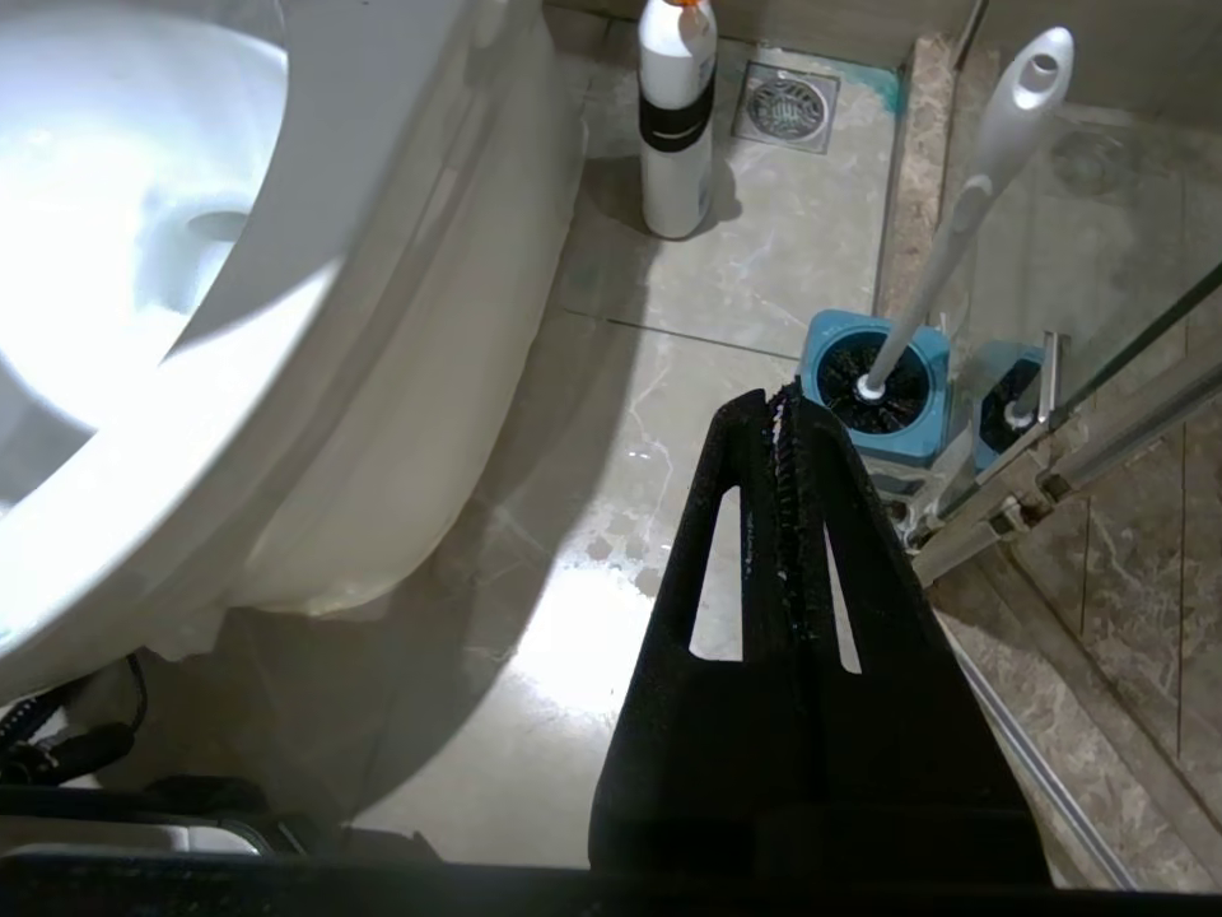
Q1. i wonder if the floor drain at (791, 106) is wider than 0.15 m
Yes or no?
A1. no

Q2. If I'm looking through this camera, how far away is the floor drain at (791, 106), in m?
A2. 0.86

Q3. The floor drain at (791, 106) is how far from the white bottle at (675, 121), in m?
A3. 0.26

Q4. Estimate the camera's range to the bowl at (294, 420). I need it in m.
A4. 0.35

